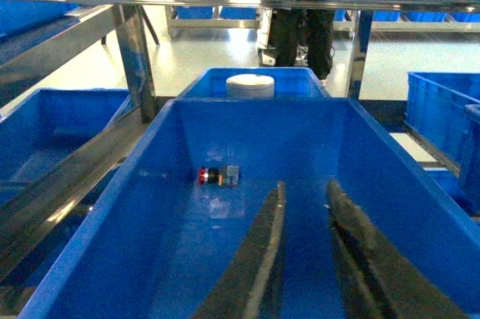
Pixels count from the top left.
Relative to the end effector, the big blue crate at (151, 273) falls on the left.
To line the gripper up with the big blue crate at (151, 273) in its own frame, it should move 17cm left and 32cm down.
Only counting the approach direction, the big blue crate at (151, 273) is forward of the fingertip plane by 21cm.
